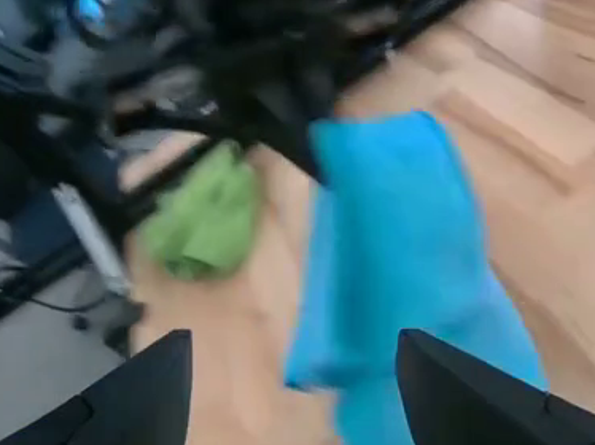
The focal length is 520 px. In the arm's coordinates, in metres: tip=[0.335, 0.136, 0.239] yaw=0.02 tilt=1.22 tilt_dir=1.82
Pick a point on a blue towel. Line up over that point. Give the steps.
Blue towel: at (433, 283)
Where the gripper would land: below the image
Offset right in the image: about 0.014 m
Offset up in the image: about 0.097 m
Image right, in the arm's axes = (cos(yaw), sin(yaw)) = (cos(0.02), sin(0.02)) = (1.000, 0.020)
Image up, in the arm's axes = (-sin(yaw), cos(yaw)) = (-0.020, 1.000)
Move = offset right * image right + offset up * image up = 0.014 * (1.000, 0.020) + 0.097 * (-0.020, 1.000) = (0.012, 0.097) m
Target = tip + move = (0.335, 0.136) + (0.012, 0.097) = (0.347, 0.233) m
Length of the move = sqrt(0.012^2 + 0.097^2) = 0.098 m
Lined up before the move (within 0.02 m)? 0.098 >= 0.02, so no
